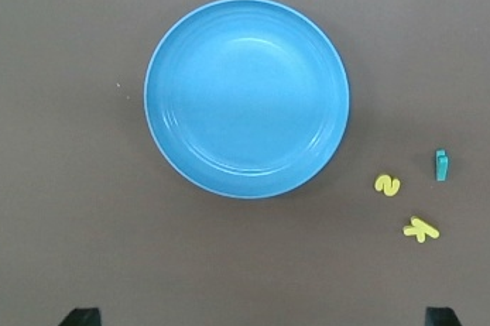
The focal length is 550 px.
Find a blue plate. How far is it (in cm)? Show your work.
Location: (247, 98)
Endpoints: (144, 98), (349, 98)
Span in the image = 349 - 144 = 205 px
Real span ≈ 19.9 cm
Depth = focal length * real span / span in the image = 550 * 19.9 / 205 = 53.4 cm
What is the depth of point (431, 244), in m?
0.587
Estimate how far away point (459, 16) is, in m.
0.538
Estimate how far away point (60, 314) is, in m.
0.609
